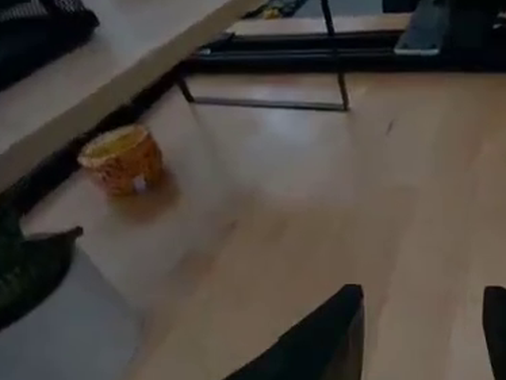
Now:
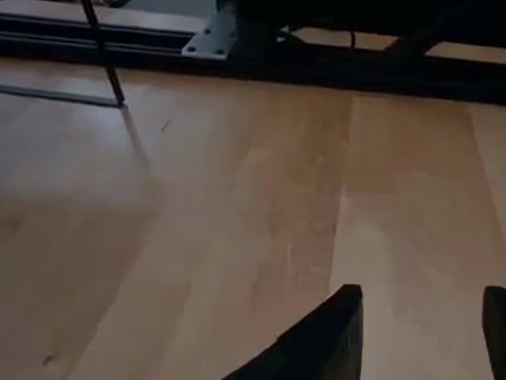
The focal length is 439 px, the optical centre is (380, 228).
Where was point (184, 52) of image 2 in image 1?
[397, 50]
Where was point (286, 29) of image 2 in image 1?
[501, 14]
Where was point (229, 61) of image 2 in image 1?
[443, 55]
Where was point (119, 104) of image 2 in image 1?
[345, 109]
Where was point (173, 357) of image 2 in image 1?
[453, 373]
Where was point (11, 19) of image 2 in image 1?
[247, 40]
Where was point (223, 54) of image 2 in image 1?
[436, 49]
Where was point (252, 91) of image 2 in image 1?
[467, 84]
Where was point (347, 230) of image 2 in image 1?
out of view
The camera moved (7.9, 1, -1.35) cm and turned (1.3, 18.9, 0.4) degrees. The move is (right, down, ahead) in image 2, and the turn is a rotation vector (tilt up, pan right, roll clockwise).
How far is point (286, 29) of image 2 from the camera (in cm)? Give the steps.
Same point in image 1: (501, 14)
Lens distortion: small
Without the rotation = (501, 14) rotated by (-1.3, -18.9, -0.4) degrees = (351, 33)
Parallax in x = 351 - 286 = 65 px
Pixels from centre = 351 - 380 = -29 px
Depth = (focal length × move right - pixels from centre × move ahead) / parallax = (439 × 7.9 - (-29) × (-1.35)) / 65 = (3468.1 - 39.15) / 65 = 3428.95 / 65 = 52.8 cm
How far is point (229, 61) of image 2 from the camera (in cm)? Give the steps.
Same point in image 1: (443, 55)
Lens distortion: small
Without the rotation = (443, 55) rotated by (-1.3, -18.9, -0.4) degrees = (296, 65)
Parallax in x = 296 - 229 = 67 px
Pixels from centre = 296 - 380 = -84 px
Depth = (focal length × move right - pixels from centre × move ahead) / parallax = (439 × 7.9 - (-84) × (-1.35)) / 67 = (3468.1 - 113.4) / 67 = 3354.7 / 67 = 50.1 cm
